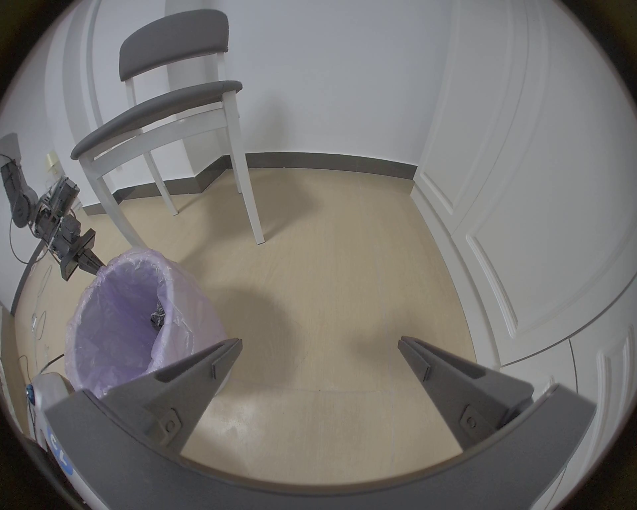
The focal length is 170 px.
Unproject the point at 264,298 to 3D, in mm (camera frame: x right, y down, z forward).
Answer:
(-135, 109, 414)

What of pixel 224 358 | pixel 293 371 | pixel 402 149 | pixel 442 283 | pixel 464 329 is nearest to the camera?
pixel 224 358

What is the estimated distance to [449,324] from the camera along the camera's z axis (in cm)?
37.1

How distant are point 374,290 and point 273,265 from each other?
0.938ft

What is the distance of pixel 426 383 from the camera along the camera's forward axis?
6.4 centimetres

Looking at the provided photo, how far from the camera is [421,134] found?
70.4cm

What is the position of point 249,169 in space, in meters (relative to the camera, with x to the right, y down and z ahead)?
(-0.408, -0.512, 0.914)

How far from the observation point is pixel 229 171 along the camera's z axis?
904mm

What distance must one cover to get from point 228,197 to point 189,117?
1.825 feet

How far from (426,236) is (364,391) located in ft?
1.831

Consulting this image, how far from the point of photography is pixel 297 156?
0.867 meters

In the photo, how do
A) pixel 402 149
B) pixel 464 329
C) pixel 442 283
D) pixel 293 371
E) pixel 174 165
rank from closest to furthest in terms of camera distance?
pixel 293 371, pixel 464 329, pixel 442 283, pixel 174 165, pixel 402 149

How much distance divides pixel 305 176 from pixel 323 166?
14.5cm

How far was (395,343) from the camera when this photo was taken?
1.147 feet

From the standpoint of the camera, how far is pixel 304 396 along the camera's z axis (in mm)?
279

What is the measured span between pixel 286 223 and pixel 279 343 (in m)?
0.399

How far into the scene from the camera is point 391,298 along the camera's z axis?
423 mm

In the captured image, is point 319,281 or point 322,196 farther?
point 322,196

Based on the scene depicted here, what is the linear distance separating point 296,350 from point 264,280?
0.661ft

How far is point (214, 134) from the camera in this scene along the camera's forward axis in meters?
0.734

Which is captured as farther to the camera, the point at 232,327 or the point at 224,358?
the point at 232,327

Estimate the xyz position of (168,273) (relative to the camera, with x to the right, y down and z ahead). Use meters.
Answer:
(-0.184, 0.022, 0.168)

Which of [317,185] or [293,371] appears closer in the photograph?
[293,371]
